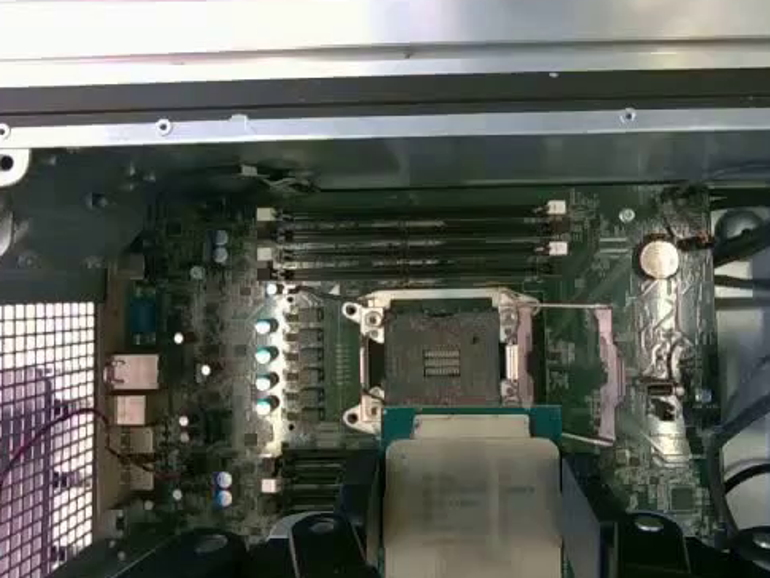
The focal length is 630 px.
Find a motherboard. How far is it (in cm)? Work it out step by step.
Position in the image: (296, 313)
Endpoints: (111, 364), (715, 362)
Size in the image = sqrt((715 - 111)**2 + (364 - 362)**2) = 604 px
Physical size ~ 30.0 cm
Depth = focal length * physical size / size in the image = 630 * 30.0 / 604 = 31.3 cm
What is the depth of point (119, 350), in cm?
31.2
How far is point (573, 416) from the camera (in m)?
0.32
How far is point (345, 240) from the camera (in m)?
0.33
